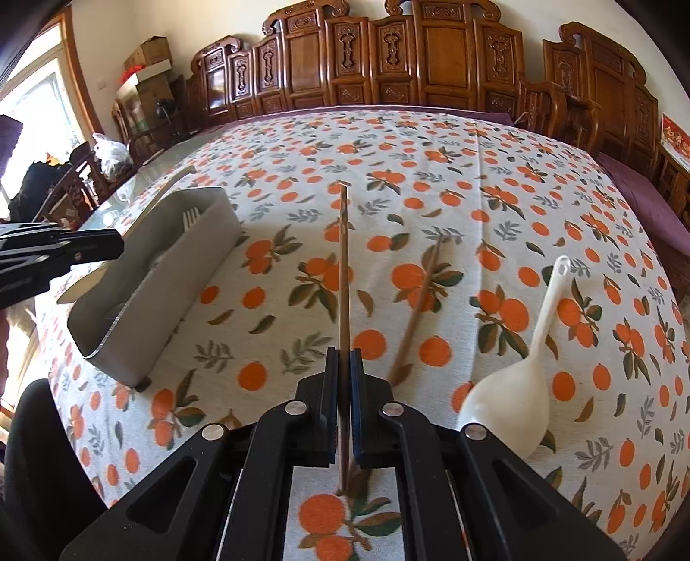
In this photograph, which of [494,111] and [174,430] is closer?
[174,430]

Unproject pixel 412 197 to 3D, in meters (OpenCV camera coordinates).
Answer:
(0.072, -0.098, 0.262)

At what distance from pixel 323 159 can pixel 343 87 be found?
103.4cm

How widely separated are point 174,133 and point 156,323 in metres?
1.962

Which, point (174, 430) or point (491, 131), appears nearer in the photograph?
point (174, 430)

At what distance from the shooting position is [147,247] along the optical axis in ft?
0.832

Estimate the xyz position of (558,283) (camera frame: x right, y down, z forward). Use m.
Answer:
(0.169, -0.006, 0.159)

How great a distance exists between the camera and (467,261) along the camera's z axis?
19.7 centimetres

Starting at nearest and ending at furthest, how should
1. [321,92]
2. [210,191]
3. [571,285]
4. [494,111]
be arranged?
1. [571,285]
2. [210,191]
3. [494,111]
4. [321,92]

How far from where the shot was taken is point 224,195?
8.90 inches

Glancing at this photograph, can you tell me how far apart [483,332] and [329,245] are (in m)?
0.144

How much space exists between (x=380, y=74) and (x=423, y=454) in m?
1.354

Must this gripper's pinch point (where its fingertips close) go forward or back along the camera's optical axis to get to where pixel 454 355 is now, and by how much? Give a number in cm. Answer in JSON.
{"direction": "forward", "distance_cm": 2.2}

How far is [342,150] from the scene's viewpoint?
37.0 centimetres

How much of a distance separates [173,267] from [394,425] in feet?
0.656

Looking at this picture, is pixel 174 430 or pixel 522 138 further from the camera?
pixel 522 138

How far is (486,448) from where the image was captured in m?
0.057

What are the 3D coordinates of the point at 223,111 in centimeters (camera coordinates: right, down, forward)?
(-79.8, -119.7, 133.3)

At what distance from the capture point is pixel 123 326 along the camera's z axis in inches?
5.69

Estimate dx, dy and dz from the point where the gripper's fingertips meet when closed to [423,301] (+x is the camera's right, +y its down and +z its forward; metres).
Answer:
(0.055, -0.029, 0.051)

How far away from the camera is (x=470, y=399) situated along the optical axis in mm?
122

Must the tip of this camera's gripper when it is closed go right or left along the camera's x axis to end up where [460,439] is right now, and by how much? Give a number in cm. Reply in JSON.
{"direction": "right", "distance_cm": 3.3}

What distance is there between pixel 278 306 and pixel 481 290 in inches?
6.00

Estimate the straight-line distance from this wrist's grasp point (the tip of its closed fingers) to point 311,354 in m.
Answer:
0.044

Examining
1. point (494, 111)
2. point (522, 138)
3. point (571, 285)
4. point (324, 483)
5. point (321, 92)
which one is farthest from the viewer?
point (321, 92)

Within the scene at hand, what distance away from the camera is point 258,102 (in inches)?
48.04

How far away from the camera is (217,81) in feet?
3.933
